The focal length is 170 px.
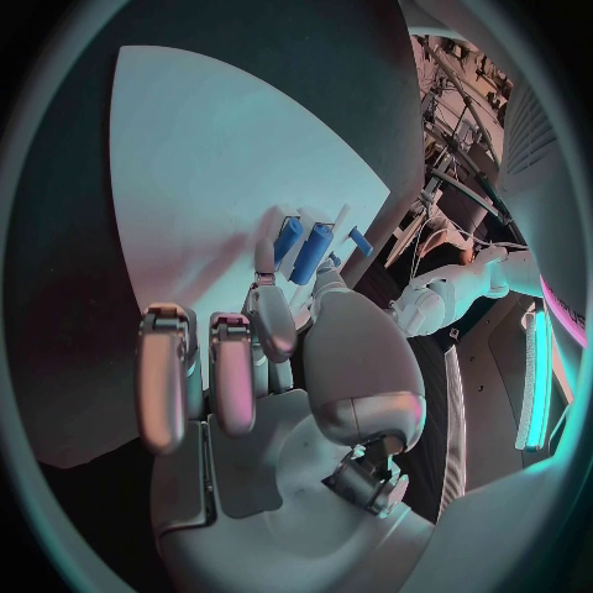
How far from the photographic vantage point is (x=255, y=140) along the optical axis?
0.08 meters

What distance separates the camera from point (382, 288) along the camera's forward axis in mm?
2062

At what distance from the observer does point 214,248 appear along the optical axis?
11.5cm

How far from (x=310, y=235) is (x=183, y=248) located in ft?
0.36

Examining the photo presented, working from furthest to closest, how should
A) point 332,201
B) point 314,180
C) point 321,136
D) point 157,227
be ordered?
point 332,201, point 314,180, point 321,136, point 157,227

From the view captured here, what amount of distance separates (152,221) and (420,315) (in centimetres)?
42.4

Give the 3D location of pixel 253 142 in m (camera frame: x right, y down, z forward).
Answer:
(-0.023, -0.074, 0.084)

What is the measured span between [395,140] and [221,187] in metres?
0.25

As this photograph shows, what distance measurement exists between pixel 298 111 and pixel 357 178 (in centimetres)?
12.3

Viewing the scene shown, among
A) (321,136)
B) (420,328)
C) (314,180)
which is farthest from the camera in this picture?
(420,328)

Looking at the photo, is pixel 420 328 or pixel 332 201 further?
pixel 420 328

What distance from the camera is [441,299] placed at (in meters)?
0.28

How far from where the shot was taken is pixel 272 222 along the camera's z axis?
0.14 m

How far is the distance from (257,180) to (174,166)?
0.06 meters

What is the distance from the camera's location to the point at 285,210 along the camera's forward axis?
0.13m

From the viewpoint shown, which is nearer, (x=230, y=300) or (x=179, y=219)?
(x=179, y=219)

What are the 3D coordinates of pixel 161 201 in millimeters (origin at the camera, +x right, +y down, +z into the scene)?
(-71, -40, 68)

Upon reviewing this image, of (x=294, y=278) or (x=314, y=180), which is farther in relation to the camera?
(x=294, y=278)

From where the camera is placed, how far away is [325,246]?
16.5 cm

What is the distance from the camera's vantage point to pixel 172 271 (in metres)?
0.10

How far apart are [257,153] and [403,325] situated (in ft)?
1.24

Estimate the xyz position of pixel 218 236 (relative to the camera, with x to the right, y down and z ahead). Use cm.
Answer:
(-5.4, -3.4, 11.1)

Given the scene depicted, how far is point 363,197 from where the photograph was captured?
0.719 feet
